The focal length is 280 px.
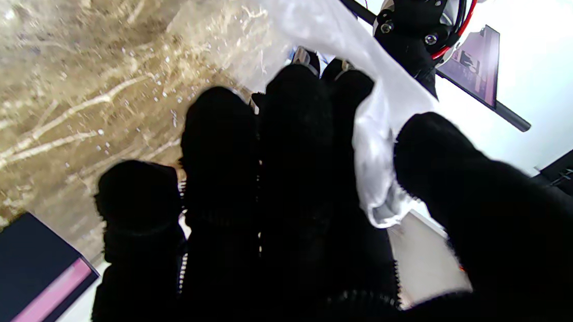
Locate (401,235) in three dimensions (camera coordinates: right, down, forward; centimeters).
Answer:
(47.1, 30.4, 114.3)

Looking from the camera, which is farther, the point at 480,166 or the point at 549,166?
the point at 549,166

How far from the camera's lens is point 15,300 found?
0.818ft

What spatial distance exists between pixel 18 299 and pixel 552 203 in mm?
368

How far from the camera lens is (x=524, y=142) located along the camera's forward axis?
2.642 meters

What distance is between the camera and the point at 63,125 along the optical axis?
25.5 centimetres

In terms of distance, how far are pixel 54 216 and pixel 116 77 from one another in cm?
19.7

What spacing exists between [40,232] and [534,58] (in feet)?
10.688

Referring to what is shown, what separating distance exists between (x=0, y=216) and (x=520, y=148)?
3.512 metres

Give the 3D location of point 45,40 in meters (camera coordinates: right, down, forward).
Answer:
(-0.166, -0.083, 0.192)

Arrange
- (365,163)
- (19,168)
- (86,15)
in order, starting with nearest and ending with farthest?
(365,163) → (86,15) → (19,168)

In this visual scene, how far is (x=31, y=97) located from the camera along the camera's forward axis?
210 millimetres

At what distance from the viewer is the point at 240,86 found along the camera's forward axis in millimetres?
614

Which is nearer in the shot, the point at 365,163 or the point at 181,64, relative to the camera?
the point at 365,163

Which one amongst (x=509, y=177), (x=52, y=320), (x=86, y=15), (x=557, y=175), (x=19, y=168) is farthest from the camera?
(x=557, y=175)

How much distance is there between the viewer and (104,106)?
0.285m

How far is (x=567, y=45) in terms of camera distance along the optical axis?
220.9cm

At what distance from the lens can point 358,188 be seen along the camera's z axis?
92 mm

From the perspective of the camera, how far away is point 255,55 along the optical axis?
0.569 meters

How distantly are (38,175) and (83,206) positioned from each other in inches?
4.93

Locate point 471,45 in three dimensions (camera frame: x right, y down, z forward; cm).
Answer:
(62.4, -39.0, 92.5)

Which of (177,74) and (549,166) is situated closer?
(177,74)

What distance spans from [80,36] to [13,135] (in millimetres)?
93
